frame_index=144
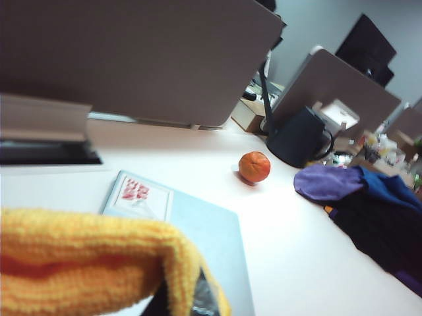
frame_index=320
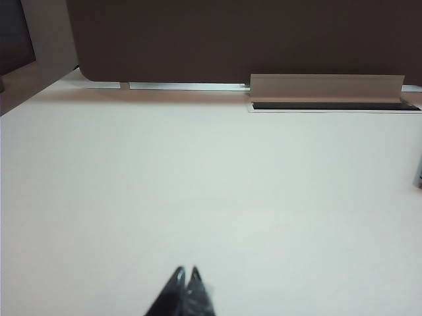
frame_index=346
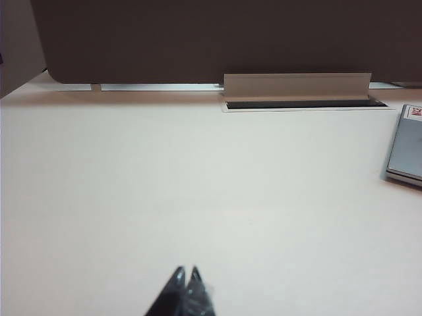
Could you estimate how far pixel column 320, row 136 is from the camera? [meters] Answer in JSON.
{"answer_m": 0.555}
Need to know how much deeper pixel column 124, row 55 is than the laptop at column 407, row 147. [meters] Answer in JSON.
{"answer_m": 0.236}
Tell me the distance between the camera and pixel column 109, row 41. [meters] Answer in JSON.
{"answer_m": 0.694}
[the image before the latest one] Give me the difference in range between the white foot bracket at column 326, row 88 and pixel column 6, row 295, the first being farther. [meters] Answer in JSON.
{"answer_m": 0.480}
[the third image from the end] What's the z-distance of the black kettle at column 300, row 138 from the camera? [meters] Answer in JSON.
{"answer_m": 0.978}
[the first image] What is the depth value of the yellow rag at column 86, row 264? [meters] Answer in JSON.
{"answer_m": 0.089}
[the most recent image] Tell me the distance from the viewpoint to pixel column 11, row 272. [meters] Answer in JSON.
{"answer_m": 0.280}
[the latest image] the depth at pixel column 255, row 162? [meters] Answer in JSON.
{"answer_m": 0.465}
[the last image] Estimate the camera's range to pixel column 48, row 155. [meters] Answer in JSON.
{"answer_m": 0.476}
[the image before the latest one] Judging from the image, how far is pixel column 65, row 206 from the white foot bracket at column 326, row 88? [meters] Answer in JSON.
{"answer_m": 0.629}
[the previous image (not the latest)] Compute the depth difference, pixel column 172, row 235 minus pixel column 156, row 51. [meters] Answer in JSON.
{"answer_m": -0.399}
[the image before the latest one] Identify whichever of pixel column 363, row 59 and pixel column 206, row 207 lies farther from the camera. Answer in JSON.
{"answer": "pixel column 363, row 59"}
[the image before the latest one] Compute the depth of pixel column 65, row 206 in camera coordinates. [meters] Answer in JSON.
{"answer_m": 0.366}
